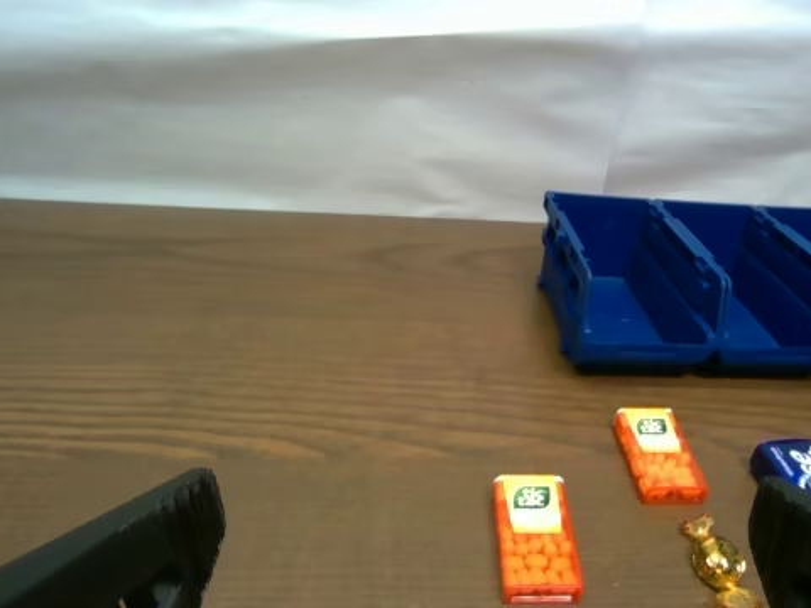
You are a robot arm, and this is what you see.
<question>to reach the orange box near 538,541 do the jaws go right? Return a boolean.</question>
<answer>True</answer>
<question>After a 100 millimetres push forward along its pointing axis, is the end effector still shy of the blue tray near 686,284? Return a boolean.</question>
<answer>True</answer>
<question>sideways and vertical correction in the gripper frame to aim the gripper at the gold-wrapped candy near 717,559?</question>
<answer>In the tool frame, pointing the fingers straight at the gold-wrapped candy near 717,559 calls for a shift of 11.1 centimetres right and 15.7 centimetres down.</answer>
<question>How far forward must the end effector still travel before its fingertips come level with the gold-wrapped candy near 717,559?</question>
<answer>Approx. 12.0 centimetres.</answer>
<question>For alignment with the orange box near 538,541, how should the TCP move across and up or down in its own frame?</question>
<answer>To center the orange box near 538,541 on the tool axis, the gripper moves 2.3 centimetres right and 14.8 centimetres down.</answer>
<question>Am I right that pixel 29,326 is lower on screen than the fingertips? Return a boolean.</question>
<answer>False.</answer>
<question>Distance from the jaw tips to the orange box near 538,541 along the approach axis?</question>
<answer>11.8 centimetres from the fingertips.</answer>
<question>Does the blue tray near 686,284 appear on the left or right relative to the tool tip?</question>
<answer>Right, no doubt.</answer>
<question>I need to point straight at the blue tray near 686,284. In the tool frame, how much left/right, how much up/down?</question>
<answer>The alignment correction needed for the blue tray near 686,284 in the gripper's own frame is 13.7 centimetres right and 9.3 centimetres down.</answer>
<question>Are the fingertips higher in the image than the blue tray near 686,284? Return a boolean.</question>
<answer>False.</answer>
